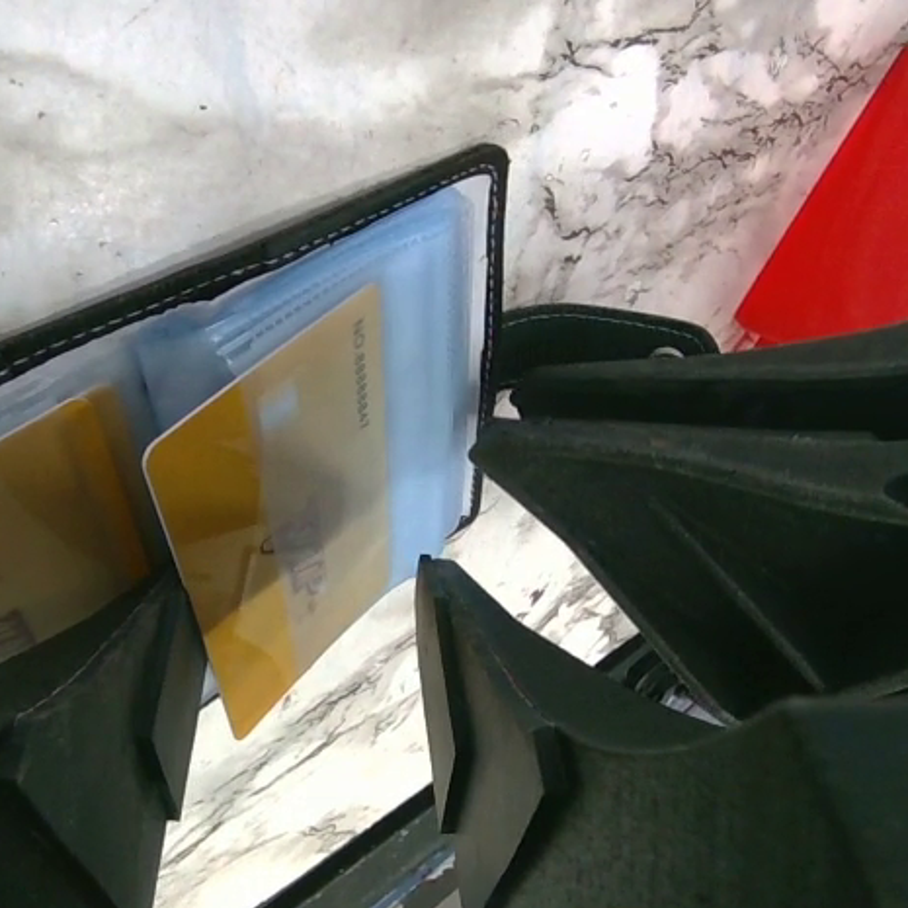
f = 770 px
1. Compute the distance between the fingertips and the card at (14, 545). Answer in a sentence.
The separation between the fingertips and the card at (14, 545) measures 0.056m.
